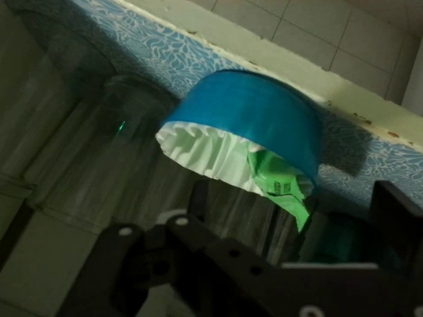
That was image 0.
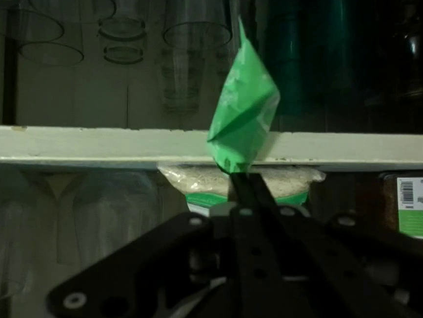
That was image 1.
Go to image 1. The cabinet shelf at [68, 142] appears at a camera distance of 0.23 metres.
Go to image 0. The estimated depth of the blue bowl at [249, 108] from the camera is 0.18 metres.
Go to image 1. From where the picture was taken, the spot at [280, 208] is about 0.13 metres away.
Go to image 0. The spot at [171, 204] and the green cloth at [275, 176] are 0.17 metres apart.
